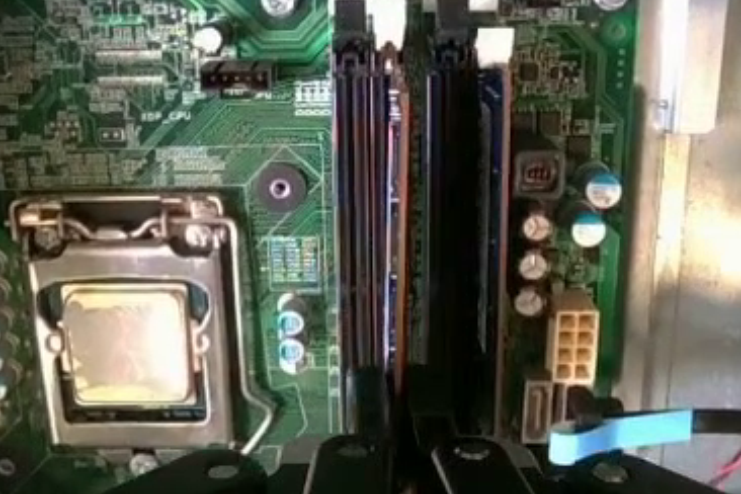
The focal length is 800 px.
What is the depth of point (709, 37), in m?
0.181
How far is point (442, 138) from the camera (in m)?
0.161
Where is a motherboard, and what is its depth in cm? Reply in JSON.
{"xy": [33, 237], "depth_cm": 18.9}
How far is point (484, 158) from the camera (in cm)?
16.1
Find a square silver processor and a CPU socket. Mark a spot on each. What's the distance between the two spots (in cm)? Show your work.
Square silver processor: pixel (126, 333), depth ≈ 19.1 cm
CPU socket: pixel (136, 288), depth ≈ 19.0 cm
Difference in the image plane ≈ 1.1 cm
Depth difference = 19.1 - 19.0 = 0.1 cm
Total distance = √(difference in the image plane² + depth difference²) = √(1.1² + 0.1²) = 1.1 cm
